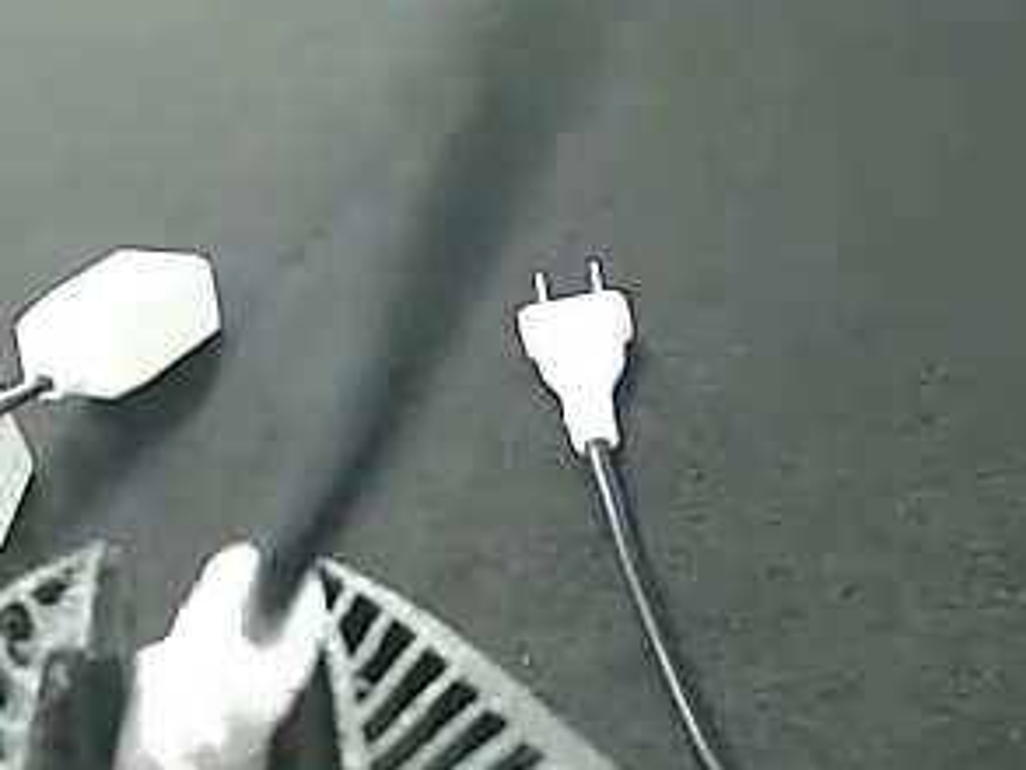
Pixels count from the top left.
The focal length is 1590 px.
(1) Give me the longest visible dimension of the small white plug at x=103, y=334. (Unit: meters)
Solution: close to 0.051 m
(2) Which is closer to the camera if you compare the small white plug at x=103, y=334 and the narrow white plug at x=211, y=694?
Solution: The narrow white plug is nearer the lens.
